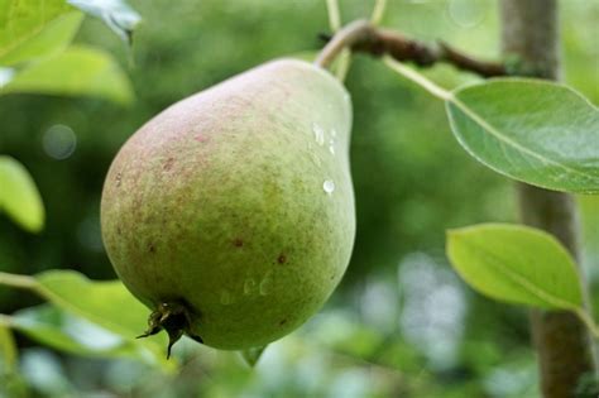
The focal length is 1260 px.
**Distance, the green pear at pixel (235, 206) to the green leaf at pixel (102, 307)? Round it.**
roughly 12 cm

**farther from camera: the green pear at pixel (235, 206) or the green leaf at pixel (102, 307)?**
the green leaf

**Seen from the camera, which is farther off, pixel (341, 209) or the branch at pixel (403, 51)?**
the branch at pixel (403, 51)

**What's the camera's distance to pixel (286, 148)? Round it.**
roughly 30 cm

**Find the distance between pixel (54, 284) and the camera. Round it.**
roughly 40 cm

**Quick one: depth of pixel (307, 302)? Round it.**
roughly 30 cm

